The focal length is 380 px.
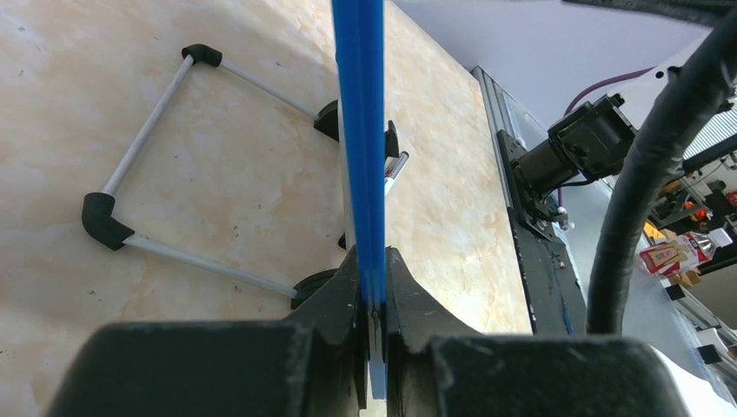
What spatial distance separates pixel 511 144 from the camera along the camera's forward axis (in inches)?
22.84

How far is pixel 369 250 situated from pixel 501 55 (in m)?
0.752

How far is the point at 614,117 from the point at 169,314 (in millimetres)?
463

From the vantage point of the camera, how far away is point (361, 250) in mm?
77

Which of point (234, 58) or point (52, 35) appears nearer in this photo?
point (52, 35)

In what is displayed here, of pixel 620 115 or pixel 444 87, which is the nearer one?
pixel 620 115

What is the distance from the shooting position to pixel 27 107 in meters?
0.165

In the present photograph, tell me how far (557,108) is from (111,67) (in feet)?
2.631

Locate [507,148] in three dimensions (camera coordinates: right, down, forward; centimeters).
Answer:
(19.6, -8.9, 55.4)

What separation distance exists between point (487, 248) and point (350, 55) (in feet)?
1.154

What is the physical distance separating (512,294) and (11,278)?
0.348m

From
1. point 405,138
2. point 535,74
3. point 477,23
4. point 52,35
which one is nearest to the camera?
point 52,35

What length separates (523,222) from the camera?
0.452 meters

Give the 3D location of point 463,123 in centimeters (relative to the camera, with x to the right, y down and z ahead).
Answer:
(12.3, -11.7, 51.9)

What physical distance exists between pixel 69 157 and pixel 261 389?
7.47 inches

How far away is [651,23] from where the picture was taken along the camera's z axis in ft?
2.171

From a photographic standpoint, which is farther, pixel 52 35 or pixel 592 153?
pixel 592 153

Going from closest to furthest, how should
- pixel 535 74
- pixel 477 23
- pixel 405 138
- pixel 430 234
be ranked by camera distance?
pixel 430 234 < pixel 405 138 < pixel 477 23 < pixel 535 74

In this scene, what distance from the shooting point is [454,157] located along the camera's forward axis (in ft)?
1.435

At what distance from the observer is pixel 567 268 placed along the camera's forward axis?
0.468 m

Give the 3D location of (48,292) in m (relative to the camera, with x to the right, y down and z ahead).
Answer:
(-0.121, 0.031, 0.137)

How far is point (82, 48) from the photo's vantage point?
19.8 centimetres

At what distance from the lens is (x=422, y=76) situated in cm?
51.5
